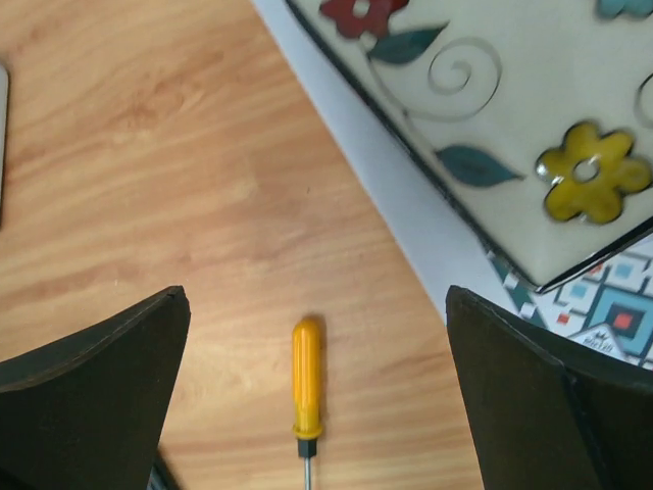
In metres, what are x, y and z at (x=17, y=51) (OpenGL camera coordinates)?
(-0.224, 0.140, -0.308)

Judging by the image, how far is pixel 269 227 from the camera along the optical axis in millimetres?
276

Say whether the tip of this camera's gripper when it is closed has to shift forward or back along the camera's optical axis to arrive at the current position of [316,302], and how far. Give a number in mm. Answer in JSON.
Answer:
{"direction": "forward", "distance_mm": 127}

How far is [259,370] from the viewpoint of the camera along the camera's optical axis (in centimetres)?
29.5

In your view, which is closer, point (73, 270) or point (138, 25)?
point (138, 25)

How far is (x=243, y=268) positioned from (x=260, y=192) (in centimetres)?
5.2

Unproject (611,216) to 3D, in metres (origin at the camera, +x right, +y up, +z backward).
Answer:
(0.133, 0.013, -0.206)

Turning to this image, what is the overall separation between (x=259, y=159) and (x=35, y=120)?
0.181 meters

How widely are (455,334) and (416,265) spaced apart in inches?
4.77

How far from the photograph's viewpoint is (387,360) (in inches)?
10.61

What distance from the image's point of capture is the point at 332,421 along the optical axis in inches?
11.27

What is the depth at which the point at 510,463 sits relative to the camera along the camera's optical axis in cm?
9.6

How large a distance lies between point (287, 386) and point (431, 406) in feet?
0.305

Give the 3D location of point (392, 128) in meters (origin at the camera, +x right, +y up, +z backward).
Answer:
(0.034, 0.060, -0.225)

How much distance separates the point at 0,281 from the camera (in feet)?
1.140

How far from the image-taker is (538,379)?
83mm

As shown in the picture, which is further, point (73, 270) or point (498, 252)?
point (73, 270)

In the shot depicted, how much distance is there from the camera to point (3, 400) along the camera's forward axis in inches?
2.36

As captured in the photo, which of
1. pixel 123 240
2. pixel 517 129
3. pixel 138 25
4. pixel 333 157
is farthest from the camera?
pixel 123 240

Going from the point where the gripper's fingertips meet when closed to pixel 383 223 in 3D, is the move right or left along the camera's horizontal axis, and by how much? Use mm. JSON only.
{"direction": "right", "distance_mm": 42}

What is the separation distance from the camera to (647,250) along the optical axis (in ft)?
0.725

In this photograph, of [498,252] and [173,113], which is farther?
[173,113]

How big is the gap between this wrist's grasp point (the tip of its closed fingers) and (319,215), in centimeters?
12.2

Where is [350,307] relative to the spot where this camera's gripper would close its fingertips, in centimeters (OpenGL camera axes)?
(2.4, -2.1, -12.1)

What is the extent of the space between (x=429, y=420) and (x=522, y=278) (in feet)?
0.358

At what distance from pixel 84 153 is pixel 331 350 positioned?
221mm

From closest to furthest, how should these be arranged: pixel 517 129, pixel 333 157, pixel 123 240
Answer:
pixel 517 129 < pixel 333 157 < pixel 123 240
